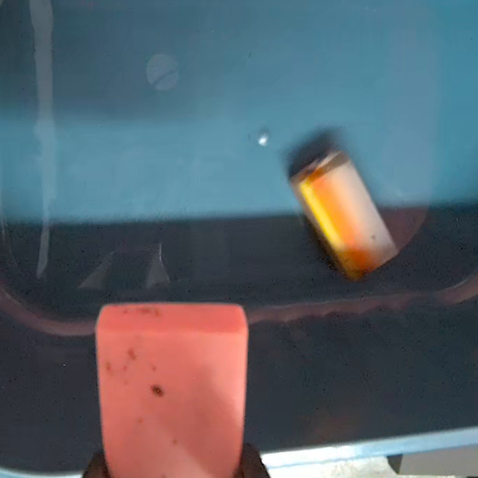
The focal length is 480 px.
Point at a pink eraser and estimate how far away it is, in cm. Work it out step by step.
Position in the image: (171, 350)
Edges: (102, 430), (243, 430)
Span in pixels = 243 - 102 = 141 px
Actual span ~ 2.4 cm
Depth = focal length * actual span / span in pixels = 480 * 2.4 / 141 = 8.2 cm
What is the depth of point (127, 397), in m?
0.080
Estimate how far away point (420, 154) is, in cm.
19.1
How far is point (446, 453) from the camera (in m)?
0.208
